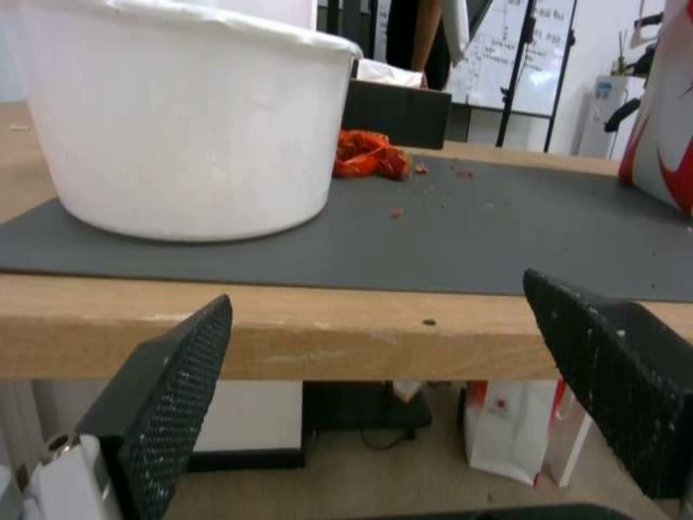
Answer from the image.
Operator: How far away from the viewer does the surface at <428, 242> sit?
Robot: 0.243 meters
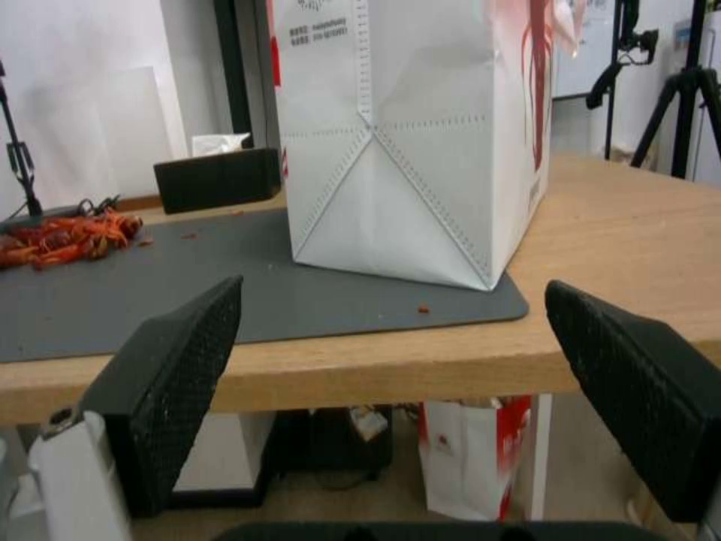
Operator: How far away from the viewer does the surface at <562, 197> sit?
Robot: 0.468 meters
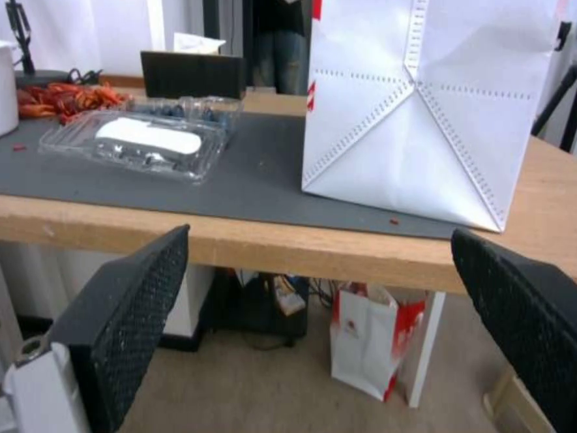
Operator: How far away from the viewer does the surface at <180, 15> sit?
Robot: 1.022 meters
